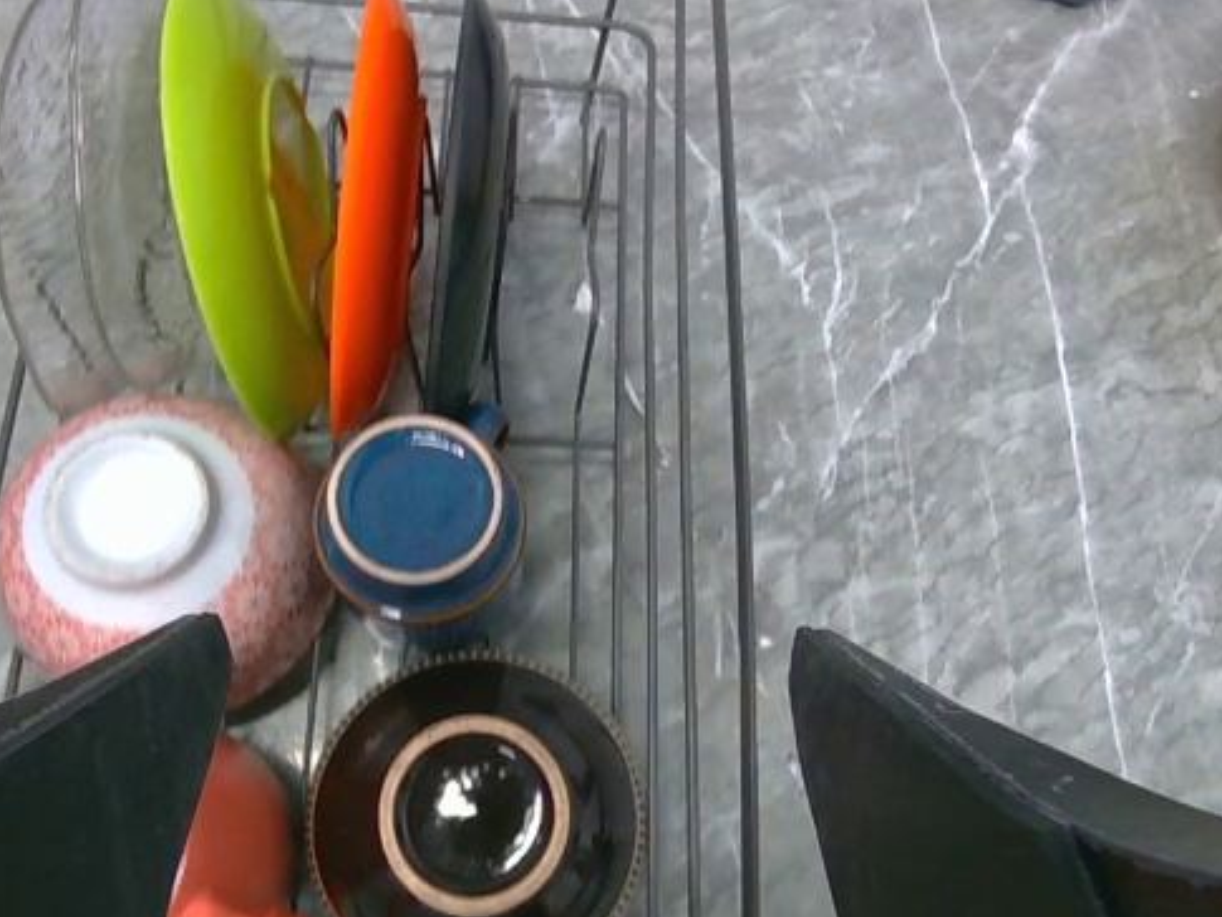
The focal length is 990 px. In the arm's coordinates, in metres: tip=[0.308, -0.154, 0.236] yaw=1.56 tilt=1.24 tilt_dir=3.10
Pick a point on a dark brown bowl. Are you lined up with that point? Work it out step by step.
Dark brown bowl: at (474, 855)
Spot straight below the gripper: (479, 760)
Error right in the image: about 0.000 m
Error up in the image: about -0.026 m
Image right, in the arm's axes = (cos(yaw), sin(yaw)) = (cos(1.56), sin(1.56)) = (0.011, 1.000)
Image up, in the arm's axes = (-sin(yaw), cos(yaw)) = (-1.000, 0.011)
Move = error right * image right + error up * image up = 0.000 * (0.011, 1.000) + (-0.026) * (-1.000, 0.011) = (0.026, 0.000) m
New position = tip + move = (0.308, -0.154) + (0.026, 0.000) = (0.334, -0.154) m
Distance to move = sqrt(0.026^2 + 0.000^2) = 0.026 m
Lined up (within 0.02 m)? 0.026 >= 0.02, so no
